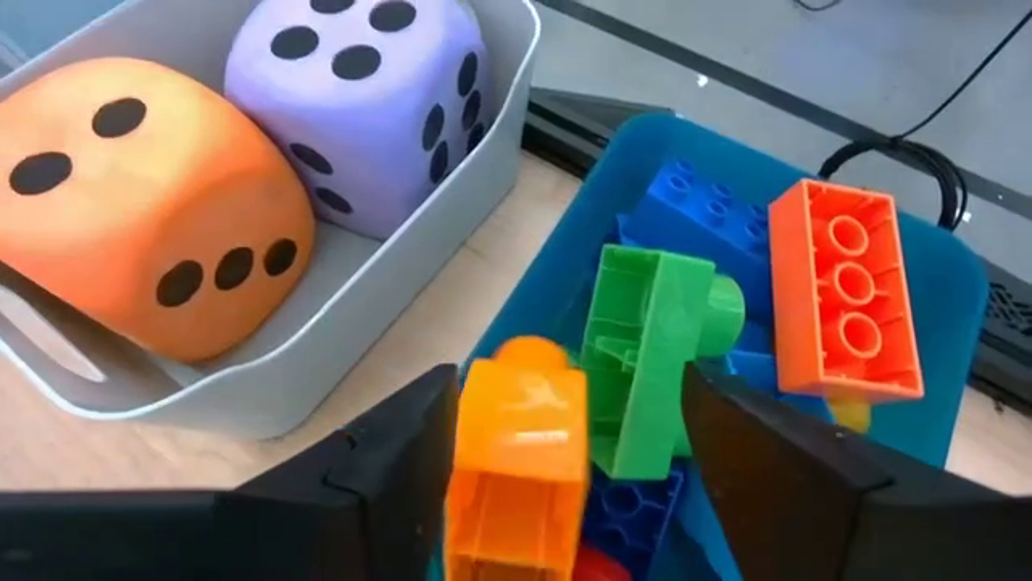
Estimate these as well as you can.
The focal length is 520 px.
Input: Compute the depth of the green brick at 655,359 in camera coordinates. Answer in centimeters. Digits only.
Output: 13.6
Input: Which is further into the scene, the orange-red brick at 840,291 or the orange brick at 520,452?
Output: orange-red brick
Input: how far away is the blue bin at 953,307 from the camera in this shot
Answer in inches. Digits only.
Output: 6.6
